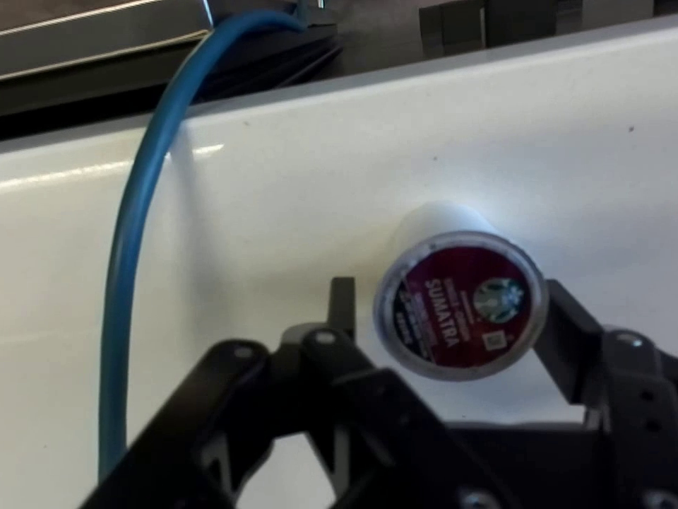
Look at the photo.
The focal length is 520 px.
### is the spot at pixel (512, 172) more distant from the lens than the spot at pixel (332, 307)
yes

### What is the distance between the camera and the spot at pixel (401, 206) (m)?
0.187 m

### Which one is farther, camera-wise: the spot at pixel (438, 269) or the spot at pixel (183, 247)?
the spot at pixel (183, 247)

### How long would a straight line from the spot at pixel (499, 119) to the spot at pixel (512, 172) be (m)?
0.019 m

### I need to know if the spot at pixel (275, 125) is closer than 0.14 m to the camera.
no

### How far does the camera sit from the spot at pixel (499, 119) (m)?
0.172 m

